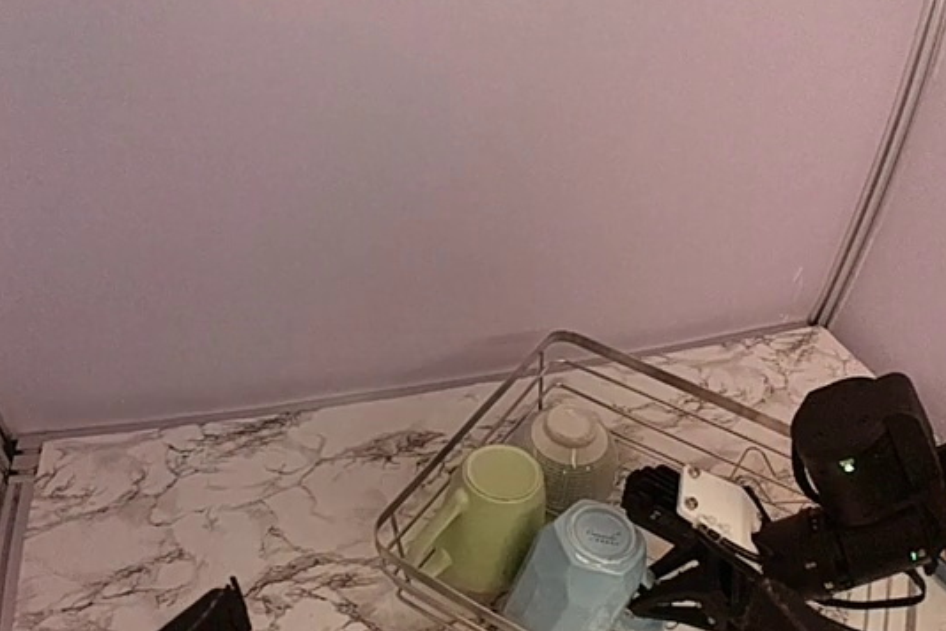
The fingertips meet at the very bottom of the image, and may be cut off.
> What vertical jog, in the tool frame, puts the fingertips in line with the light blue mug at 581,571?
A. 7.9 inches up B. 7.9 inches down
B
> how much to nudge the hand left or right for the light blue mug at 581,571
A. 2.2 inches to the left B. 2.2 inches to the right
B
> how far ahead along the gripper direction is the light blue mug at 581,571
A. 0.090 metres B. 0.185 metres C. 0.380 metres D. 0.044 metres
B
